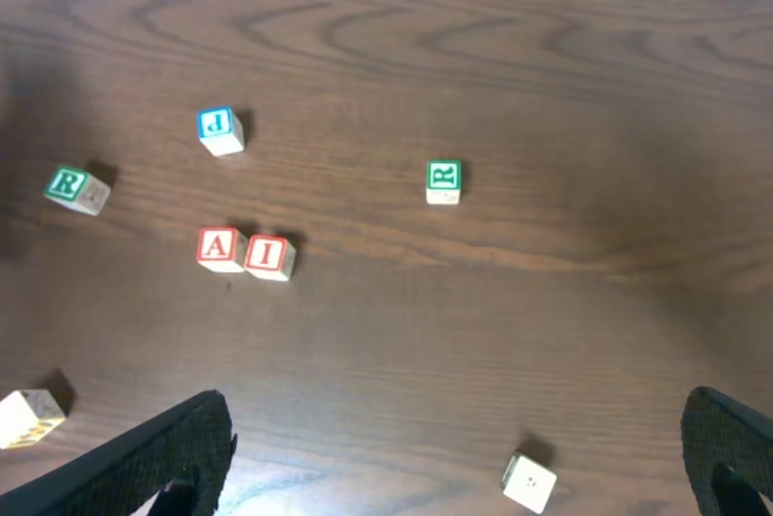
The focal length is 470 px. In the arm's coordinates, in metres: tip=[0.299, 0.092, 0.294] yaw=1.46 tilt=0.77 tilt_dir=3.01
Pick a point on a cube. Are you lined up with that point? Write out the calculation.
Cube: at (218, 247)
Spot straight below the gripper: (442, 420)
Offset right in the picture ≈ -0.191 m
Offset up in the picture ≈ 0.136 m
Picture right, in the arm's axes = (cos(yaw), sin(yaw)) = (cos(1.46), sin(1.46)) = (0.111, 0.994)
Picture up, in the arm's axes = (-sin(yaw), cos(yaw)) = (-0.994, 0.111)
Move = offset right × picture right + offset up × picture up = -0.191 × (0.111, 0.994) + 0.136 × (-0.994, 0.111) = (-0.156, -0.175) m
Goal = tip + move = (0.299, 0.092) + (-0.156, -0.175) = (0.143, -0.083) m
Length of the move = √((-0.156)² + (-0.175)²) = 0.234 m
Lined up (within 0.02 m)? 0.234 ≥ 0.02, so no
